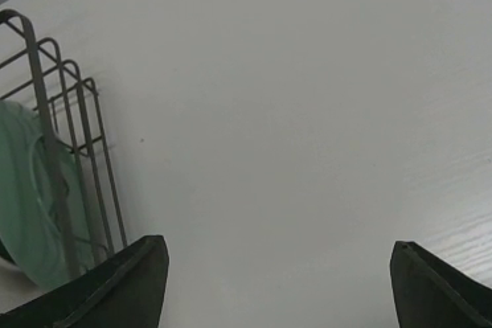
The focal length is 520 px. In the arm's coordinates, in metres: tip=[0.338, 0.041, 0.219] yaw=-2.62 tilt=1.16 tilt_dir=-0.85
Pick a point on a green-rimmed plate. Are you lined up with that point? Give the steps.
Green-rimmed plate: at (15, 179)
Going straight down, the gripper lands at: (415, 288)
Gap right in the picture ≈ -0.236 m
Gap up in the picture ≈ 0.072 m
Picture right, in the arm's axes = (cos(yaw), sin(yaw)) = (cos(-2.62), sin(-2.62)) = (-0.867, -0.498)
Picture up, in the arm's axes = (-sin(yaw), cos(yaw)) = (0.498, -0.867)
Move = gap right × picture right + gap up × picture up = -0.236 × (-0.867, -0.498) + 0.072 × (0.498, -0.867) = (0.240, 0.055) m
New position = tip + move = (0.338, 0.041) + (0.240, 0.055) = (0.578, 0.096) m
Length of the move = √(0.240² + 0.055²) = 0.246 m
Lined up (within 0.02 m)? 0.246 ≥ 0.02, so no
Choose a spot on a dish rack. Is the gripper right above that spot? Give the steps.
Dish rack: at (65, 99)
Going straight down, the gripper lands at: (415, 288)
Gap right in the picture ≈ -0.295 m
Gap up in the picture ≈ 0.175 m
Picture right, in the arm's axes = (cos(yaw), sin(yaw)) = (cos(-2.62), sin(-2.62)) = (-0.867, -0.498)
Picture up, in the arm's axes = (-sin(yaw), cos(yaw)) = (0.498, -0.867)
Move = gap right × picture right + gap up × picture up = -0.295 × (-0.867, -0.498) + 0.175 × (0.498, -0.867) = (0.343, -0.005) m
New position = tip + move = (0.338, 0.041) + (0.343, -0.005) = (0.681, 0.036) m
Length of the move = √(0.343² + (-0.005)²) = 0.343 m
Lined up (within 0.02 m)? 0.343 ≥ 0.02, so no
